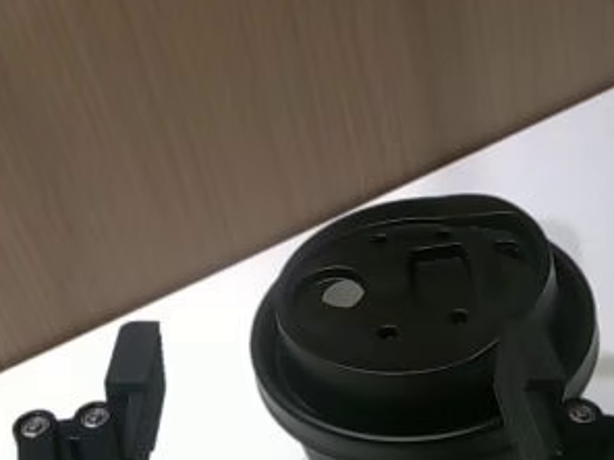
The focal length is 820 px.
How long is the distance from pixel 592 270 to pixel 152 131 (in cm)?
20.4

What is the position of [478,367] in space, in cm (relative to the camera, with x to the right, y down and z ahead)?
(3.8, 3.0, 18.3)

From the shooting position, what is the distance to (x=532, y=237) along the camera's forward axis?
8.27 inches

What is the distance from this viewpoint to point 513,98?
464 mm

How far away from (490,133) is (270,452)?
0.236 m

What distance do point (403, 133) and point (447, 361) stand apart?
0.883 feet

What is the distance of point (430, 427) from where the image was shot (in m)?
0.189

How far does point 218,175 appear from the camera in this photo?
0.399 metres

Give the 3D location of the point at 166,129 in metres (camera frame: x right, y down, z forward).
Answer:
(-0.065, -0.047, 0.376)

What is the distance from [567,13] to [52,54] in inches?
11.18

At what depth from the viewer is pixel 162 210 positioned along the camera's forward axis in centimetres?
39.4

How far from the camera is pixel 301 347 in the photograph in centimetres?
19.8

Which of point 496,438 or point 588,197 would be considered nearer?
point 496,438

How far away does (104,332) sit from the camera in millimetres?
400

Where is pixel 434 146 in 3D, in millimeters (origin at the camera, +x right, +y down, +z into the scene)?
(71, -47, 453)

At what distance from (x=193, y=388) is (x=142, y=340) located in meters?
0.197

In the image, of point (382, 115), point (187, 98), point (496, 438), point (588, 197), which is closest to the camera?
point (496, 438)

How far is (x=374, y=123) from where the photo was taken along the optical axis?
0.428m

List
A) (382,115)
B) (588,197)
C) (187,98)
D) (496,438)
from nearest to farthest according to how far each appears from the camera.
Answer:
(496,438) → (187,98) → (588,197) → (382,115)

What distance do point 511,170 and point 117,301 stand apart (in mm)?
216

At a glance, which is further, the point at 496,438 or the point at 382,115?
the point at 382,115

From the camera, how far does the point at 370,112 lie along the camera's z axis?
0.423 m
